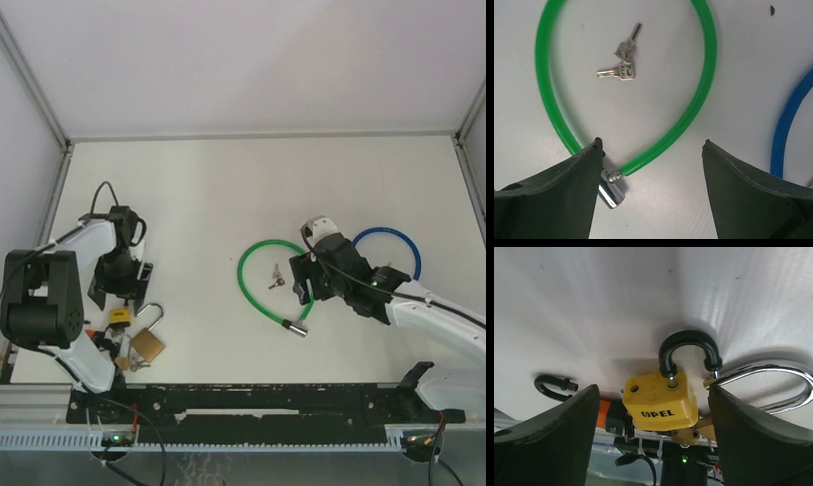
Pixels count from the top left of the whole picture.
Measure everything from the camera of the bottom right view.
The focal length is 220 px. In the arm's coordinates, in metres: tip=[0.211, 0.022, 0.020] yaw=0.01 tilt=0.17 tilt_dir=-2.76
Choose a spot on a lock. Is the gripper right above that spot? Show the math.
Lock: pixel (659, 403)
Spot straight below the gripper: (654, 388)
Offset right in the picture ~ 0.005 m
Offset up in the picture ~ 0.000 m
Picture right, in the arm's axes = (cos(yaw), sin(yaw)) = (cos(0.01), sin(0.01)) = (1.000, 0.010)
Picture up, in the arm's axes = (-sin(yaw), cos(yaw)) = (-0.010, 1.000)
Move = offset right * picture right + offset up * picture up = 0.005 * (1.000, 0.010) + 0.000 * (-0.010, 1.000) = (0.005, 0.000) m
Goal = tip + move = (0.211, 0.022) + (0.005, 0.000) = (0.216, 0.022) m
Length of the move = sqrt(0.005**2 + 0.000**2) = 0.005 m
Lined up (within 0.02 m)? 0.005 < 0.02, so yes
